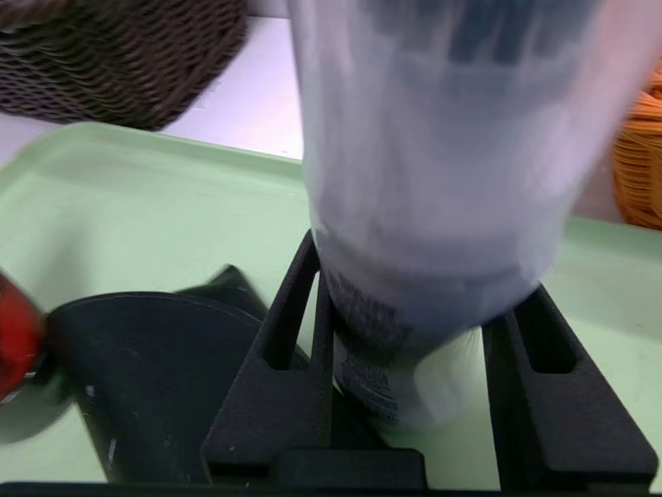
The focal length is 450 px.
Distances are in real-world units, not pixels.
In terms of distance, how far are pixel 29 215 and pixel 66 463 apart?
0.511ft

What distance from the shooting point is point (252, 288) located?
0.198m

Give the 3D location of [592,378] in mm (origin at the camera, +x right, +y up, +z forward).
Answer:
(43, -21, 70)

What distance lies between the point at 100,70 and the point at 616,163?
251mm

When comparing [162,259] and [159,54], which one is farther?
[159,54]

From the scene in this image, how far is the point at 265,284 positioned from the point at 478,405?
0.103m

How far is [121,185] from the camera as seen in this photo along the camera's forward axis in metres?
0.267

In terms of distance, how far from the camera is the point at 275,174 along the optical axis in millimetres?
246

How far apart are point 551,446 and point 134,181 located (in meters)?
0.260

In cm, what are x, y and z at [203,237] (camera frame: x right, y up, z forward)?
(-6.4, 0.6, 23.0)

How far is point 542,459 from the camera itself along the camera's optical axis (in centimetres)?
6.0

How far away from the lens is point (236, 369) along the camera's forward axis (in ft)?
0.476

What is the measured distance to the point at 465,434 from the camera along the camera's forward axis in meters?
0.148

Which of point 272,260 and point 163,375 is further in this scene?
point 272,260

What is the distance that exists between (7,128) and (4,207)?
9.6cm

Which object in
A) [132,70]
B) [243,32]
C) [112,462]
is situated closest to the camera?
[112,462]

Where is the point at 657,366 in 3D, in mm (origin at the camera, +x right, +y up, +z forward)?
(115, -41, 148)

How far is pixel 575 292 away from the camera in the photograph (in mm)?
172

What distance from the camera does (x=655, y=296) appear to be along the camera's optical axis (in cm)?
16.3

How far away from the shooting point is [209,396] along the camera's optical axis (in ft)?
0.454

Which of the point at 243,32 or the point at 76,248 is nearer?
the point at 76,248

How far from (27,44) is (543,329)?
0.838ft

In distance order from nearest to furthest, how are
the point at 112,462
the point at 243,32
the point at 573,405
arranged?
the point at 573,405
the point at 112,462
the point at 243,32
